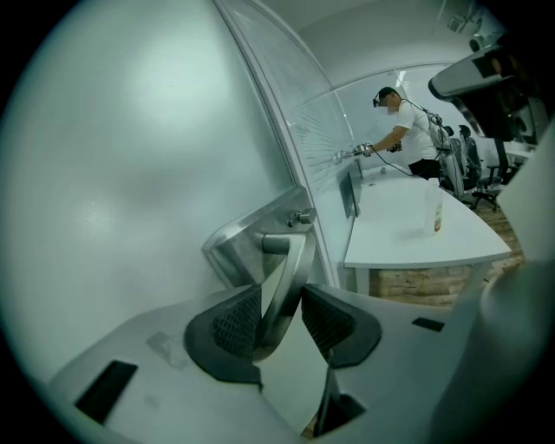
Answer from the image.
How much further from the camera does pixel (375, 264) appear to be than pixel (207, 148), in centimeters? Number only.

21.1

How far apart are pixel (207, 172) and pixel (207, 148) in real space, point to point, in centimeters? Number only.

2.9

Say the depth of pixel (243, 136). Answer in centimeters. Number only.

16.9

